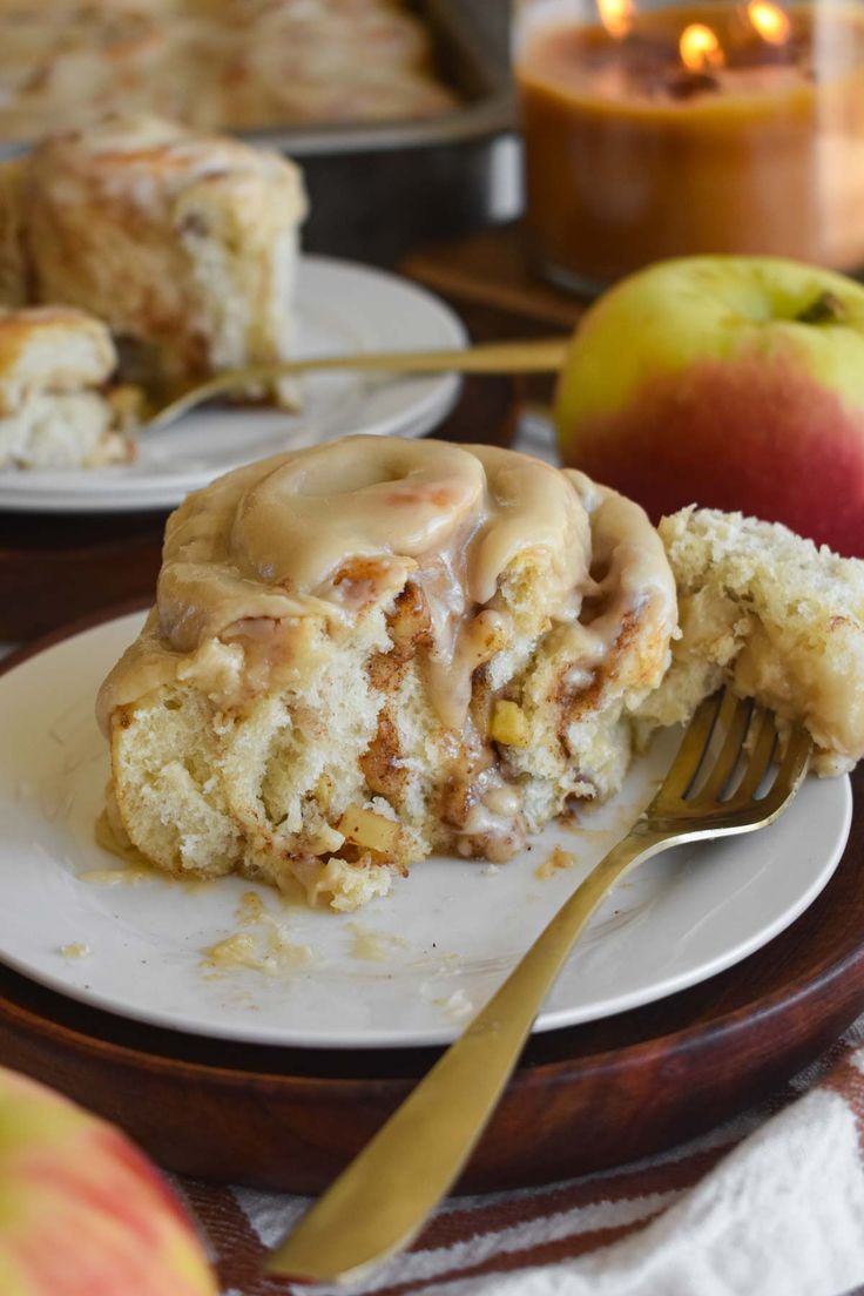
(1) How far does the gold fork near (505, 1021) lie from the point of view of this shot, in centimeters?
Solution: It's roughly 39 centimetres from the lens.
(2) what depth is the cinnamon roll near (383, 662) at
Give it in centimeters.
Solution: That's 45 centimetres.
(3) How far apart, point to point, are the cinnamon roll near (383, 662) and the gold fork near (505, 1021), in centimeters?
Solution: That's roughly 8 centimetres.
